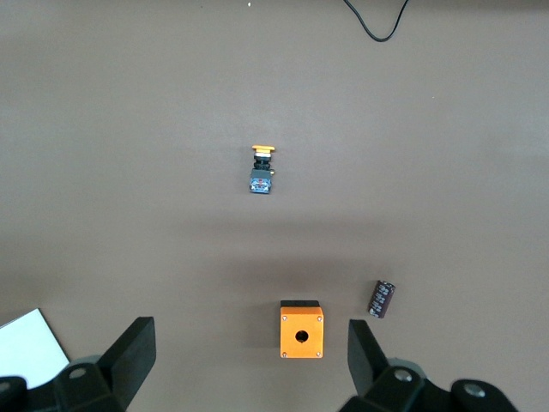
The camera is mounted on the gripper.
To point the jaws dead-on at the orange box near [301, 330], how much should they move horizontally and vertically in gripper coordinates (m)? right: 0.056 m, down: 0.191 m
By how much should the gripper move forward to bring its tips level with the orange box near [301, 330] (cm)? 37.3 cm
